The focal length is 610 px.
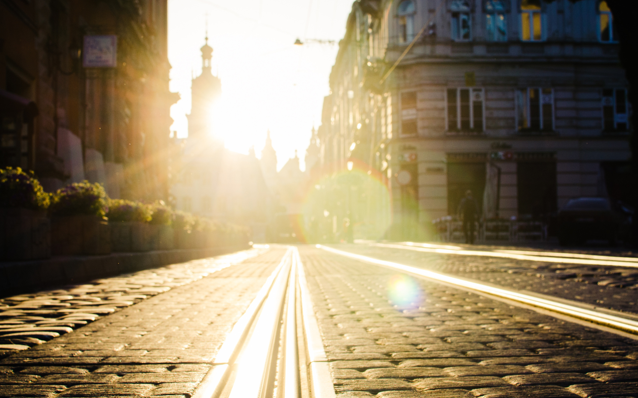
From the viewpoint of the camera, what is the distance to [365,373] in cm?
277

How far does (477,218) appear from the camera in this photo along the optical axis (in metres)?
25.1

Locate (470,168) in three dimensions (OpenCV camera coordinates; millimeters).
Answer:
(7583, -1521, 31107)

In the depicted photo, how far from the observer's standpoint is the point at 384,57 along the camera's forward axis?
32.8 metres

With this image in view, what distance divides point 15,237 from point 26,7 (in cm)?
938

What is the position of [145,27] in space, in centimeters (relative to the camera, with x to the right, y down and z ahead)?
(-768, -762, 2708)

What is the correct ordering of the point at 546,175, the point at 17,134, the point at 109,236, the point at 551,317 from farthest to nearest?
the point at 546,175 → the point at 17,134 → the point at 109,236 → the point at 551,317

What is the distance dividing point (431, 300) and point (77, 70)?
50.4 feet

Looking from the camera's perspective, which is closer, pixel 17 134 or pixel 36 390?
pixel 36 390

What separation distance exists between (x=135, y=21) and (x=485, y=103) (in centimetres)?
1742

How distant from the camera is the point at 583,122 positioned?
31.3m

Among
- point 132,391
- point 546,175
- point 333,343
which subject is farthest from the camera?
point 546,175

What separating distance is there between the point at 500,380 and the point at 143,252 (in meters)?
10.1

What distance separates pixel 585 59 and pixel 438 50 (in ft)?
23.9

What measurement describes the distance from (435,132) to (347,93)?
26732mm

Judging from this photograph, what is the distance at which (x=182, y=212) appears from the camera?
17.5m

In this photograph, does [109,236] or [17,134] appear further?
[17,134]

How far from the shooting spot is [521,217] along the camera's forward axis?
28.7 m

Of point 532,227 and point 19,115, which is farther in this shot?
point 532,227

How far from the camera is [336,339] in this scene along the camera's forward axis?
364cm

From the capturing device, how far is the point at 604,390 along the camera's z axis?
96.9 inches

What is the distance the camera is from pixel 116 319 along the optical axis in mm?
4499

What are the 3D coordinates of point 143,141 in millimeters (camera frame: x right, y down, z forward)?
(-7901, -2586, 27482)
